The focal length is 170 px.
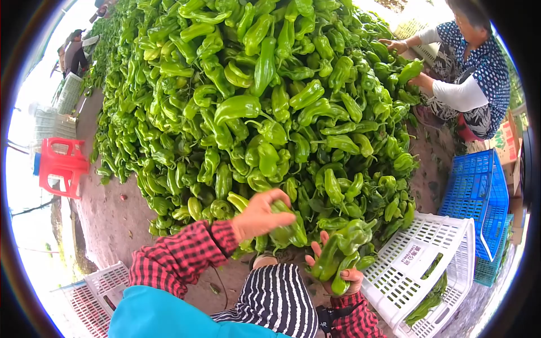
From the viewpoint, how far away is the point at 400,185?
49.4 centimetres

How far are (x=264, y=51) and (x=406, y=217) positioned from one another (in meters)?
0.709

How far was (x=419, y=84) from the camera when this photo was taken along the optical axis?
0.484 metres

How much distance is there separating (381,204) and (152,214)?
97.6 cm

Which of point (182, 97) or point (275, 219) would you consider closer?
point (275, 219)

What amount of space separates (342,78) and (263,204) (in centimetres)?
40.2

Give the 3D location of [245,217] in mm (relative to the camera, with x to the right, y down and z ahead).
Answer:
(-42, 79, 279)

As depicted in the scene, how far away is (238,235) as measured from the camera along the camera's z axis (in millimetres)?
271

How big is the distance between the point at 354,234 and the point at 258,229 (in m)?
0.156

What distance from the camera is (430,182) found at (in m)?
0.542

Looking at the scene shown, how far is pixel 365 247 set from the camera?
512 mm

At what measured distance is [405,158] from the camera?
1.493 feet

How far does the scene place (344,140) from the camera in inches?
18.26

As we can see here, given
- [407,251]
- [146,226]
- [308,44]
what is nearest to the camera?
[308,44]

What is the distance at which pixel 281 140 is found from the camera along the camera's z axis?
44.9cm

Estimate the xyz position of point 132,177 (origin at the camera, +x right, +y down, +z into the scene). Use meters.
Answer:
(-0.689, 0.038, 0.660)

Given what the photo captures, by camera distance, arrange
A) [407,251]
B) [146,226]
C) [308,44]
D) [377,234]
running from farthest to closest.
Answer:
1. [146,226]
2. [377,234]
3. [407,251]
4. [308,44]

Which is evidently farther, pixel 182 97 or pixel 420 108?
pixel 420 108

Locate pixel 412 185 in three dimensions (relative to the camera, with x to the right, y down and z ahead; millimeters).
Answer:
(612, 65, 558)

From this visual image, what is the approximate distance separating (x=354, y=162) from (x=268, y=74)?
0.427 meters

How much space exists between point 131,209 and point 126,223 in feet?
0.342

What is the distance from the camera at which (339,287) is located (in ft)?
0.794

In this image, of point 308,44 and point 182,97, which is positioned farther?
point 182,97
